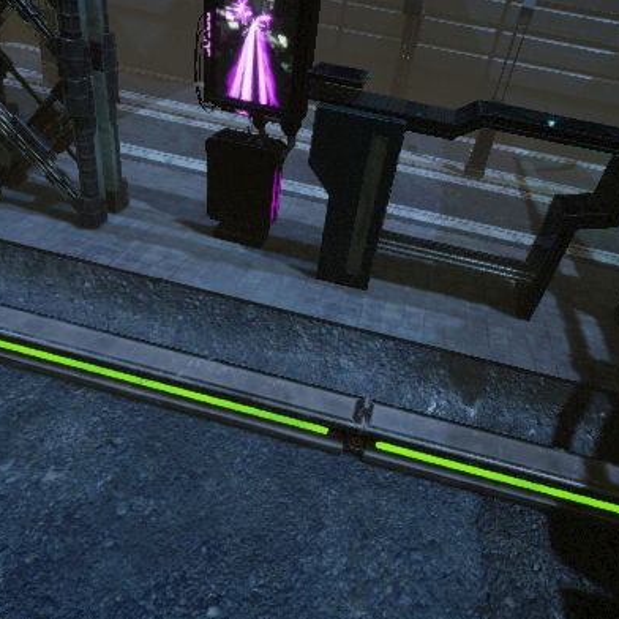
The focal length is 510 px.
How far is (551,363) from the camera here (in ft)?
30.5

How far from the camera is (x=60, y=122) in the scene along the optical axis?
431 inches

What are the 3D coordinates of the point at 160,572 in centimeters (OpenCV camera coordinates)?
(-190, 335, 657)

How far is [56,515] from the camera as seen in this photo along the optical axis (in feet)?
23.0

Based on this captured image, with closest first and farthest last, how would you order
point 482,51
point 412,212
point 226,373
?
1. point 226,373
2. point 412,212
3. point 482,51

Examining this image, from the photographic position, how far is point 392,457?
8.21 metres

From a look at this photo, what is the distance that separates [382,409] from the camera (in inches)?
327

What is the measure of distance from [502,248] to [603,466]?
6429 millimetres

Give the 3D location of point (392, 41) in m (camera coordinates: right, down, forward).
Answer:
(3.25, -10.47, 19.50)

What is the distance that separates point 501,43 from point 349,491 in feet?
59.2

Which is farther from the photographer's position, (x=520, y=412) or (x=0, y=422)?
(x=520, y=412)

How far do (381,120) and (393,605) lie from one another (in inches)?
287

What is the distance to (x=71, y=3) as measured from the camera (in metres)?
8.58

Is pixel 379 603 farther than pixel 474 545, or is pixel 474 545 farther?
pixel 474 545

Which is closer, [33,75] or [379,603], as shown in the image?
[379,603]

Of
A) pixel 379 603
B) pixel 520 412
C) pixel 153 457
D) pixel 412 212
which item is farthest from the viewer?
pixel 412 212

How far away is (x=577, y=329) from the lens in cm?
1034

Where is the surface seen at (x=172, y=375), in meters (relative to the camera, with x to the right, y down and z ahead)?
(-2.22, 1.07, 8.34)

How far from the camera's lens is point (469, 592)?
6.82 metres

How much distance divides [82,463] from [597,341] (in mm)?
9646

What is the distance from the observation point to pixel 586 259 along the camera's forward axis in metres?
13.0

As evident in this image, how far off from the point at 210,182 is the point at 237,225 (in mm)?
1052

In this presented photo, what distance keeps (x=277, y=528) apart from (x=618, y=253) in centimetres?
1192
